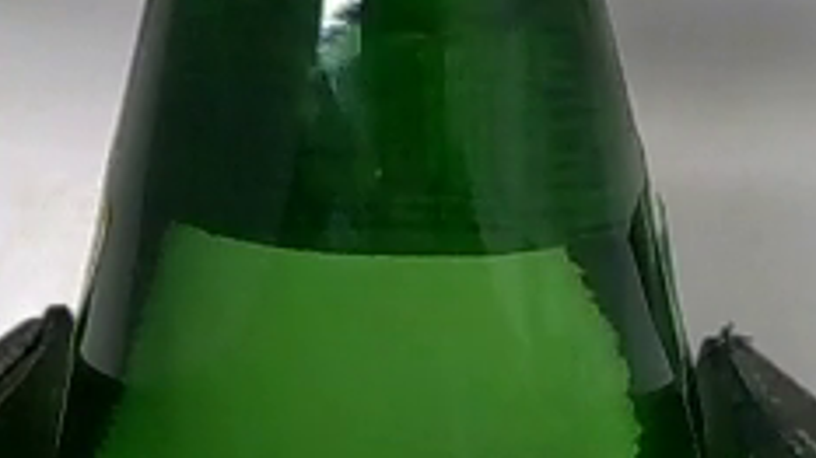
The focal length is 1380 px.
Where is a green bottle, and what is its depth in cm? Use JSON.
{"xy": [376, 159], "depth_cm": 10.6}
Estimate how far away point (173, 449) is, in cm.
11.2
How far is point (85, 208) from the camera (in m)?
0.266
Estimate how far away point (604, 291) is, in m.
0.112
